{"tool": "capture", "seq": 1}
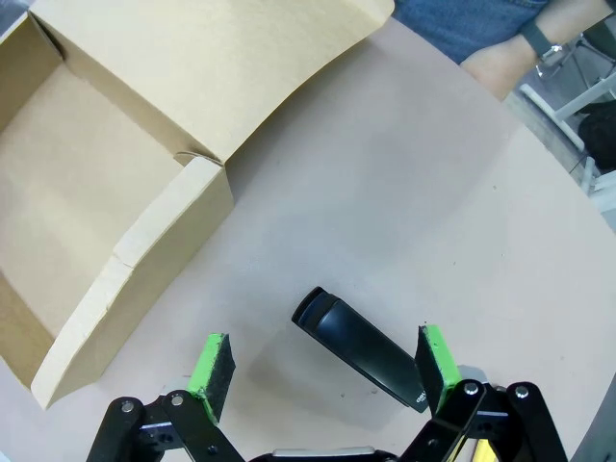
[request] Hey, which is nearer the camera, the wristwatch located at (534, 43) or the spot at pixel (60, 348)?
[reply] The spot at pixel (60, 348).
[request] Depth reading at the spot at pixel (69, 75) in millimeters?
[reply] 257 mm.
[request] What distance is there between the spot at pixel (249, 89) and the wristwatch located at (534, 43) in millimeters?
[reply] 408 mm.
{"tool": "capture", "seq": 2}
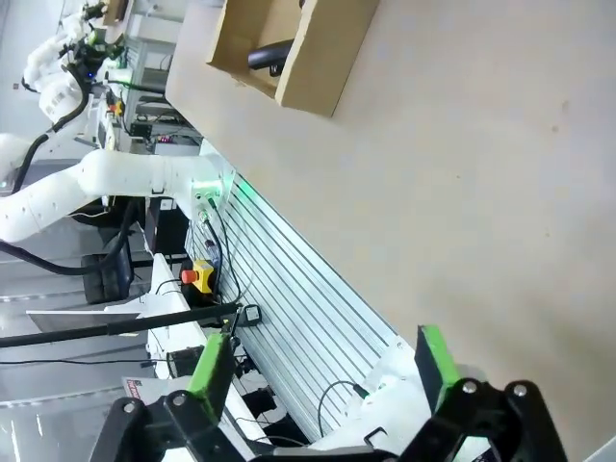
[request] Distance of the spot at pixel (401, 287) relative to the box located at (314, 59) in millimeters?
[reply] 273 mm.
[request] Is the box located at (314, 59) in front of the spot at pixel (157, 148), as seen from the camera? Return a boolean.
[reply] True
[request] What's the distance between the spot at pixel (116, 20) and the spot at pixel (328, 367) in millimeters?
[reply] 2357 mm.
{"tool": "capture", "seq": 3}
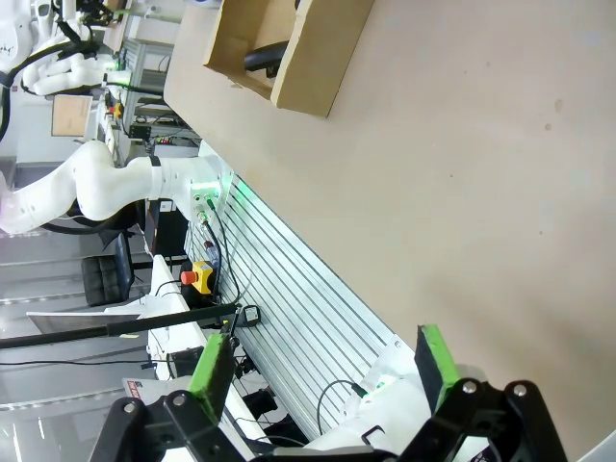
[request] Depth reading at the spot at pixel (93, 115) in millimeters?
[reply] 2710 mm.
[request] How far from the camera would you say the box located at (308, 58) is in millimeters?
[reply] 359 mm.
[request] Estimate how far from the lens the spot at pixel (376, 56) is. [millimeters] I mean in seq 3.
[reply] 362 mm.
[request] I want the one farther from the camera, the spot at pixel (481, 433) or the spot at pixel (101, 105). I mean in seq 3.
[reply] The spot at pixel (101, 105).
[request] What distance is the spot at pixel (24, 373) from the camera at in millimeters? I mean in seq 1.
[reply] 154 mm.
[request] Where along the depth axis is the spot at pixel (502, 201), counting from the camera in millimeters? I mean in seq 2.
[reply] 277 mm.
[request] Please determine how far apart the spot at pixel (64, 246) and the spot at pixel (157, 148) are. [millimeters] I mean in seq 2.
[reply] 2396 mm.
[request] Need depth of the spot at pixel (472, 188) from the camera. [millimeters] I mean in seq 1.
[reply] 289 mm.
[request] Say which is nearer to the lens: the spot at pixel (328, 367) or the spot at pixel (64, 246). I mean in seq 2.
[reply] The spot at pixel (328, 367).
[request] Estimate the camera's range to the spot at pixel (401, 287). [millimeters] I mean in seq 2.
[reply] 368 mm.
